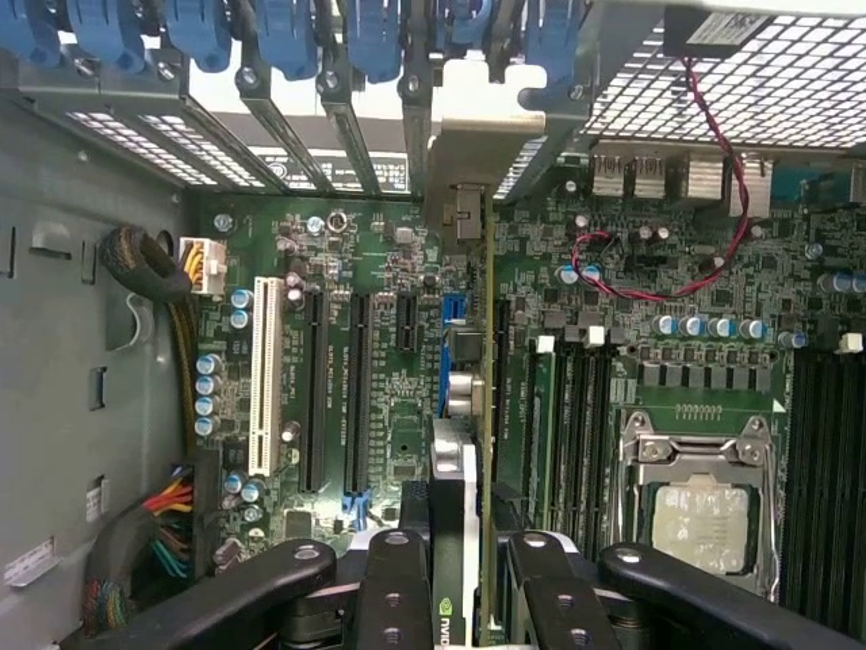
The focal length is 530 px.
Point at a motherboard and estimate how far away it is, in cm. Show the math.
Location: (644, 427)
Edges: (200, 341), (856, 403)
Span in the image = sqrt((856 - 200)^2 + (403 - 341)^2) = 659 px
True span: about 30.3 cm
Depth = focal length * true span / span in the image = 530 * 30.3 / 659 = 24.4 cm
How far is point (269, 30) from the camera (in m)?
0.117
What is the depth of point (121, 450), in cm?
19.8
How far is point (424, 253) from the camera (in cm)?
24.2
